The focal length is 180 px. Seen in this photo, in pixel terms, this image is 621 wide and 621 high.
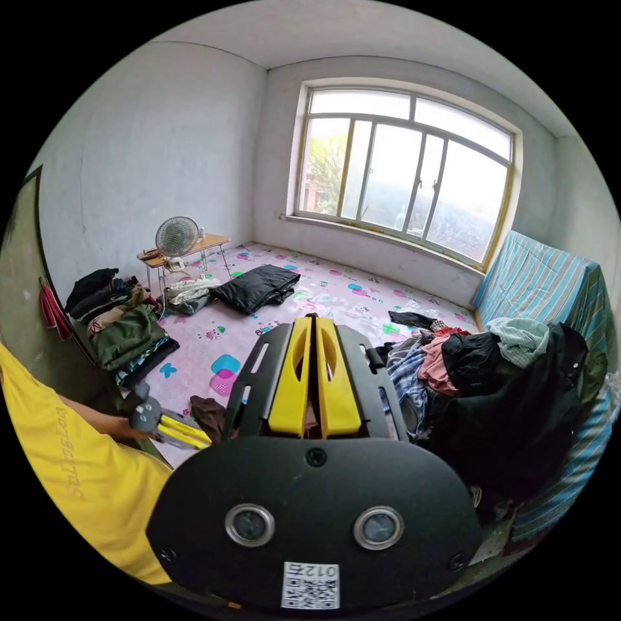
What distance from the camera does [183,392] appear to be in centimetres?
82.6

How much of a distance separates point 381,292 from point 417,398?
1.457 m

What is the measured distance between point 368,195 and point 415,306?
1.632 metres

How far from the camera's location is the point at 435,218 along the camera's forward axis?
1.875 meters

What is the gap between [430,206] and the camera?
5.982ft

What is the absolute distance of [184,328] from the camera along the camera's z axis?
1.201m

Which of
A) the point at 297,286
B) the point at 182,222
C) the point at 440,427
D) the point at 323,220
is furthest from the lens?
the point at 323,220

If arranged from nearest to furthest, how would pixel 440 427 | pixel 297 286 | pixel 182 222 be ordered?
pixel 440 427 → pixel 182 222 → pixel 297 286

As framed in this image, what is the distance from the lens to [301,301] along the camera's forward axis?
1703mm

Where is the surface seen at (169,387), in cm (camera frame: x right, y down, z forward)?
(-83.7, 41.4, 82.3)

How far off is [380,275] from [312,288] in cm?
115.6

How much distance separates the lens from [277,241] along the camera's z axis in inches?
110.18

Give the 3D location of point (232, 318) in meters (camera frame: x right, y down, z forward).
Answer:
(-0.640, 0.016, 1.374)

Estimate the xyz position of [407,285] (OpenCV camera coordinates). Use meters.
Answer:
(1.362, -0.441, 2.355)

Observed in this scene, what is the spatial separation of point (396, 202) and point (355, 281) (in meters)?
1.264

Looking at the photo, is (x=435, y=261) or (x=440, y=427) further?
(x=435, y=261)

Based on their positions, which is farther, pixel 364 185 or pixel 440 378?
pixel 364 185

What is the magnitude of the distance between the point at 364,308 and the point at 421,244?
1381mm

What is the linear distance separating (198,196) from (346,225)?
80.12 inches

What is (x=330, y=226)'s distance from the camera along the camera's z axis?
235.4cm

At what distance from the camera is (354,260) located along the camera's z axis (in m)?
2.498

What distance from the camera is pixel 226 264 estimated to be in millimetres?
2080

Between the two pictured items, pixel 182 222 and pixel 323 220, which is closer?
pixel 182 222
